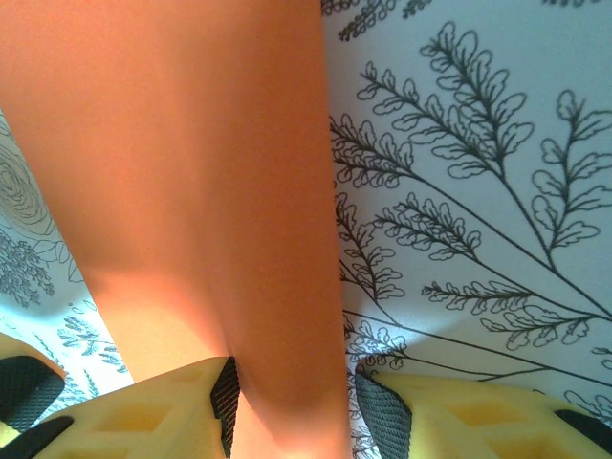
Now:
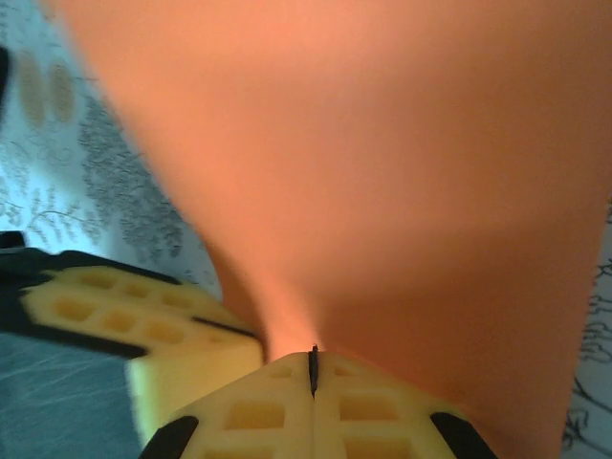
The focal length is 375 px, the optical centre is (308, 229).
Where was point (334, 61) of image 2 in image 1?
[92, 76]
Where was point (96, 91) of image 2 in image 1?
out of view
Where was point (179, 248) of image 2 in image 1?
[51, 285]
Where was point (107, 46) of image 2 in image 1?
out of view
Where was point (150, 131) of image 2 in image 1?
out of view
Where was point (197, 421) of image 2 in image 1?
on the gripper
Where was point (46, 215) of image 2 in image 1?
out of view
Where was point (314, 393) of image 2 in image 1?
on the gripper
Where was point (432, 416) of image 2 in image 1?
on the gripper
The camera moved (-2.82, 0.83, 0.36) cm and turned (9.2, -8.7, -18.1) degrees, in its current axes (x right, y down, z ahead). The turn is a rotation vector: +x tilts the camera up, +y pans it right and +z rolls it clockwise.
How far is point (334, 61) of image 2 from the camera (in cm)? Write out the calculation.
Match in image 1: (92, 76)
Lens distortion: small
With the camera's turn undone = (92, 76) rotated by (-9.2, 8.7, 18.1) degrees = (213, 105)
Shift in x = 213 − 334 = -121 px
Pixels from centre = 213 − 308 = -95 px
Depth = (focal length × move right − pixels from centre × move ahead) / shift = (375 × (-2.82) − (-95) × 0.36) / (-121) = (-1057.5 − (-34.2)) / (-121) = -1023.3 / (-121) = 8.5 cm
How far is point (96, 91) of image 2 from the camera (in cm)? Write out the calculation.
Match in image 1: out of view, so can't triangulate
Estimated depth ≈ 15.4 cm
